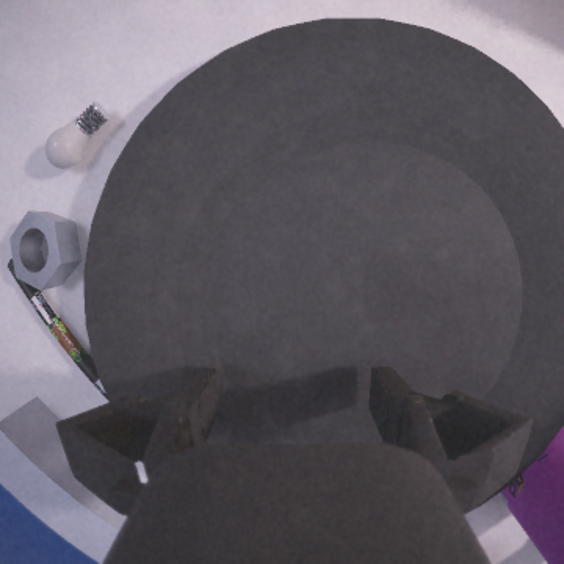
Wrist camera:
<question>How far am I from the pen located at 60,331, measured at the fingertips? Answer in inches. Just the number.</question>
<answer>4.5</answer>
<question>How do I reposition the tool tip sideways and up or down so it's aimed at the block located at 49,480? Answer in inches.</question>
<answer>4.7 left, 2.0 down</answer>
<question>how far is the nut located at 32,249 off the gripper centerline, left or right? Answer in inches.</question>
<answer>5.0 left</answer>
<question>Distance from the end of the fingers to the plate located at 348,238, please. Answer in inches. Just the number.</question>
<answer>2.5</answer>
